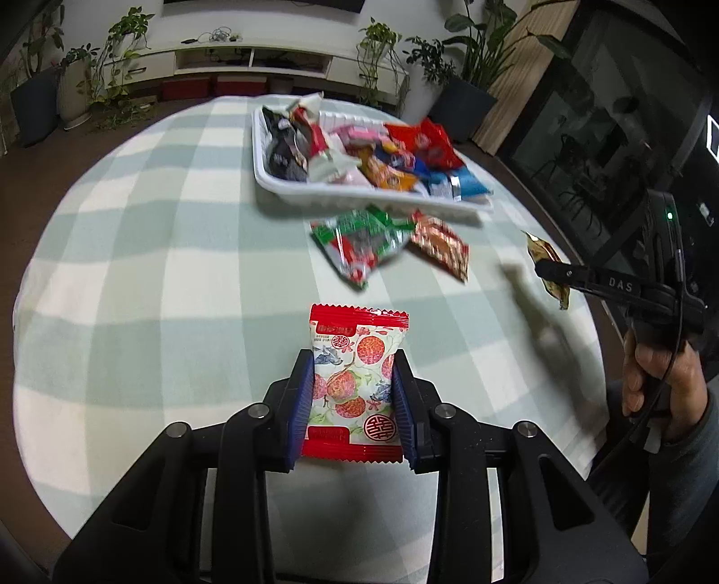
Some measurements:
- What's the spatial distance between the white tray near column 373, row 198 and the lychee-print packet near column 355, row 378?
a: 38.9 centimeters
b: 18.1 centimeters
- b
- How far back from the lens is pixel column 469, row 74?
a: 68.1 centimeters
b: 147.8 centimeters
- b
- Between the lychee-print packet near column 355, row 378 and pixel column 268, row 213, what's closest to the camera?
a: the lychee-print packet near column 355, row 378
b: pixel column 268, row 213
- a
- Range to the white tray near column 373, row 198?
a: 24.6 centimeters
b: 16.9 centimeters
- a
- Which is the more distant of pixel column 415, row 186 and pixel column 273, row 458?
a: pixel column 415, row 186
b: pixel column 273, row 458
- a
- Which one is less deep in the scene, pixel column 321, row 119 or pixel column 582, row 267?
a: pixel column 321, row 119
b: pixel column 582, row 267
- b
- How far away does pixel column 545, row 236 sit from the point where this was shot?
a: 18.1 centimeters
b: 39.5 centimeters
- b
